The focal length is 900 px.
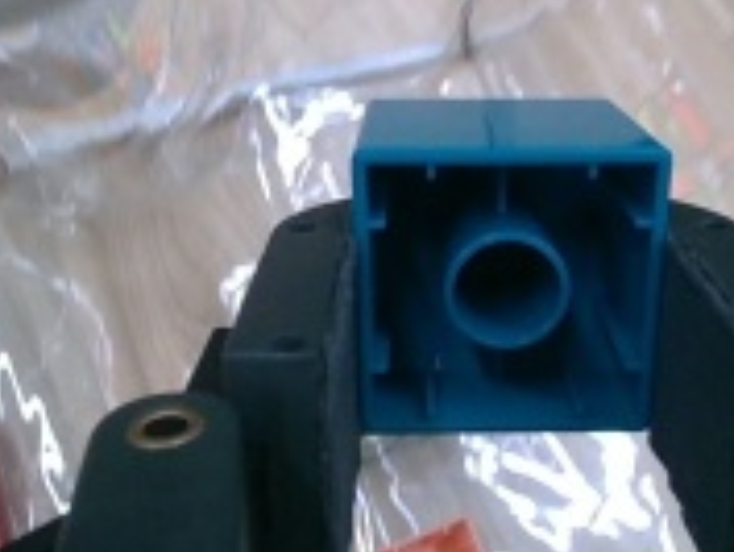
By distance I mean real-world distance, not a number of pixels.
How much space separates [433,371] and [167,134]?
23.4 cm

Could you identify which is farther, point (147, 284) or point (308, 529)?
point (147, 284)

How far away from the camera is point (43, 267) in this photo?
0.29 meters

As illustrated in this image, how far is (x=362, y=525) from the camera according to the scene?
0.28m

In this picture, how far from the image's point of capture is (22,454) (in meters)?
0.27

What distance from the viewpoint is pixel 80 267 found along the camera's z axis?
294 millimetres

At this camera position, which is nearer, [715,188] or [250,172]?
[250,172]

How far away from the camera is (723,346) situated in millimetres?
75

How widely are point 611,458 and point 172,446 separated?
9.91 inches

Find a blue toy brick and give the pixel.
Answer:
(512, 267)

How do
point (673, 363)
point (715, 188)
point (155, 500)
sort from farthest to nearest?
point (715, 188) > point (673, 363) > point (155, 500)

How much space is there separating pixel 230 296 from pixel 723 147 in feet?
0.67

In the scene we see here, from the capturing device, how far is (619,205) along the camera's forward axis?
95mm

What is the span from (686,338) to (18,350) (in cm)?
23.9

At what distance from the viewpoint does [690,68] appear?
14.38 inches

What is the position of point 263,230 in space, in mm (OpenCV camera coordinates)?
(-34, -16, 308)

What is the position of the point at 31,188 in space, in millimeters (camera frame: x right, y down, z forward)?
(-109, -29, 301)

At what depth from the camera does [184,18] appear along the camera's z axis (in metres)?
0.33
